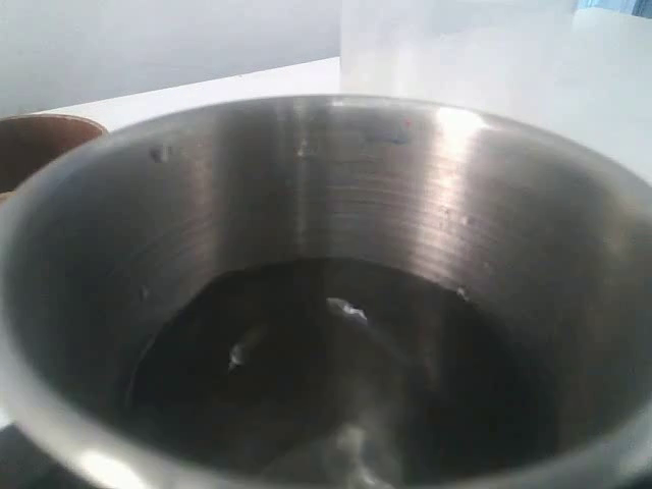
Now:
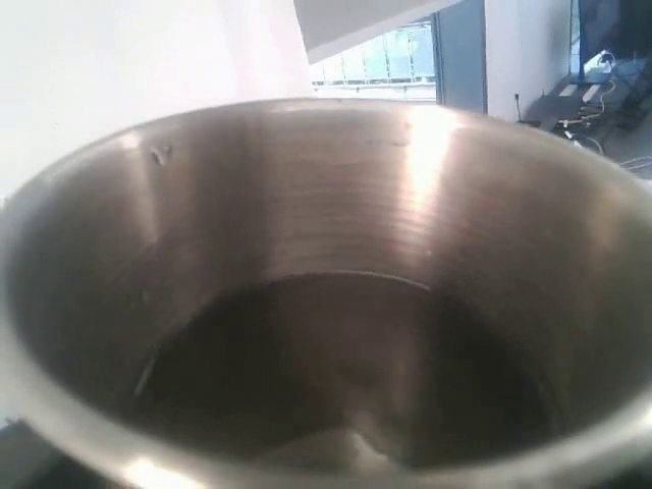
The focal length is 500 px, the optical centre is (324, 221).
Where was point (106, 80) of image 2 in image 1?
out of view
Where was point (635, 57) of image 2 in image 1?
out of view
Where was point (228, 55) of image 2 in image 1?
out of view
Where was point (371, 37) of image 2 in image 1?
out of view
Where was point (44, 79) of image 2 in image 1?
out of view
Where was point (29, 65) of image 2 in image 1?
out of view
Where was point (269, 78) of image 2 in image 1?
out of view
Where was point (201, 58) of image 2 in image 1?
out of view
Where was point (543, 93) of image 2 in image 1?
out of view
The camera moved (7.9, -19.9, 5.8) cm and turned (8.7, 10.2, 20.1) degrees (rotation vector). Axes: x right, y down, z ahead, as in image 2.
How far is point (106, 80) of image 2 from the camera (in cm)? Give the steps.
Same point in image 1: out of view, so can't triangulate
Depth ≈ 48.2 cm
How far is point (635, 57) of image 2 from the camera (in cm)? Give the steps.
Same point in image 1: out of view, so can't triangulate
Depth ≈ 295.9 cm
